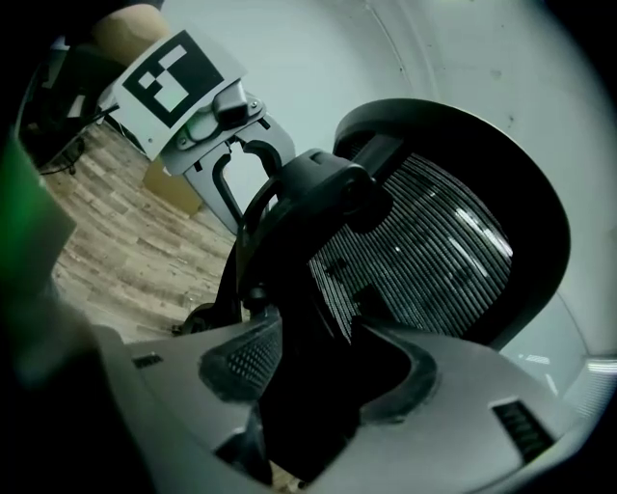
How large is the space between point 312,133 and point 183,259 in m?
2.04

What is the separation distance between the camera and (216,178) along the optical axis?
0.394 feet

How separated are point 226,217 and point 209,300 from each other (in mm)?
1245

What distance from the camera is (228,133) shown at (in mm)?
98

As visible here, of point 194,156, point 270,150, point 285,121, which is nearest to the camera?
point 194,156

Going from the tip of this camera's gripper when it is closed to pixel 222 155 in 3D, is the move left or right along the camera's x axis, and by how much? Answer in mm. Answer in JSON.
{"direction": "left", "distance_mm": 76}

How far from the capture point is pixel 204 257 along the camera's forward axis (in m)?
1.24

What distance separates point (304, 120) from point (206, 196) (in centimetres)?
205.5

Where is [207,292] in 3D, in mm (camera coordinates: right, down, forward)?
(-880, 396, 1044)

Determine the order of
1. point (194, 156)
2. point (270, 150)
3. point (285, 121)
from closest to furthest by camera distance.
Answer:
point (194, 156)
point (270, 150)
point (285, 121)

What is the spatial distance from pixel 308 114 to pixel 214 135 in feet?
6.78

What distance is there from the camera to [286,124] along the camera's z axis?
1.48 m

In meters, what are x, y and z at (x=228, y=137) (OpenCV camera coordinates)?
(-0.074, -0.096, 0.101)

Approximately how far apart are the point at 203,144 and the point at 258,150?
5.7cm

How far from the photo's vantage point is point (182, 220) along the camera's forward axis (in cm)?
122.4

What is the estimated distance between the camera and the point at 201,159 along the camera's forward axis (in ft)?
0.33

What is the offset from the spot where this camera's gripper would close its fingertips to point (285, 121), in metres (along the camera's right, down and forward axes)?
(-0.312, -1.582, 1.335)

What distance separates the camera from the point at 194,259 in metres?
1.12

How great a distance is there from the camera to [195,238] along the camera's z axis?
4.115 ft

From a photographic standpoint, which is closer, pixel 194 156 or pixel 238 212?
pixel 194 156

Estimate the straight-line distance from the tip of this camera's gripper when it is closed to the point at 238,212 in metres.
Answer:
0.12

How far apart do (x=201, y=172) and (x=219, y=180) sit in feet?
0.06

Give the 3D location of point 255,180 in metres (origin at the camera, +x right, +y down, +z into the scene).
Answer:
(-0.768, -0.895, 1.826)

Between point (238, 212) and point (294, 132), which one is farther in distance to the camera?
point (294, 132)

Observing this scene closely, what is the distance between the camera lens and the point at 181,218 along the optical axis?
122.5 cm
